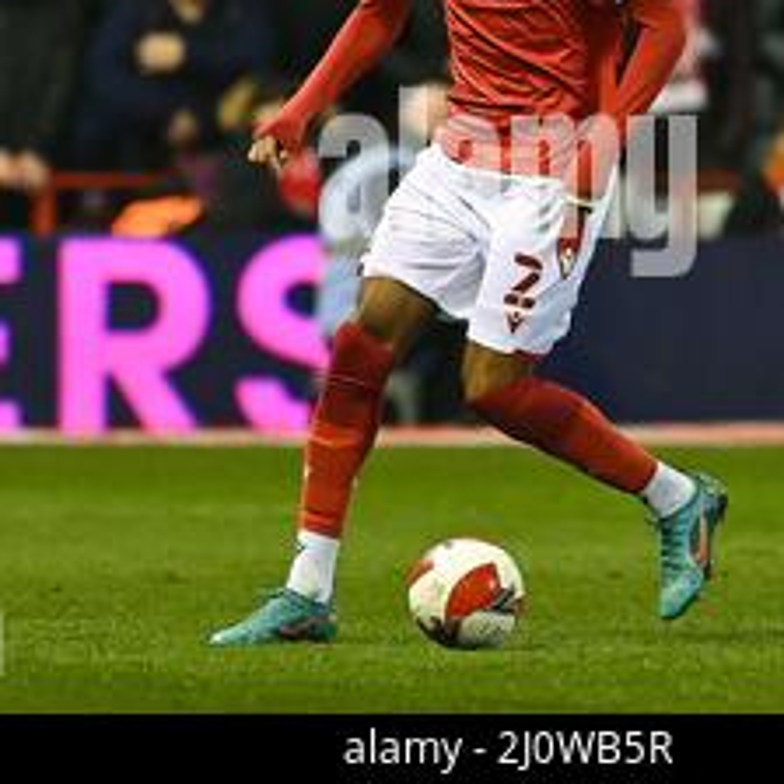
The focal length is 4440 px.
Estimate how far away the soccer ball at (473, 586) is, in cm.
1170.3
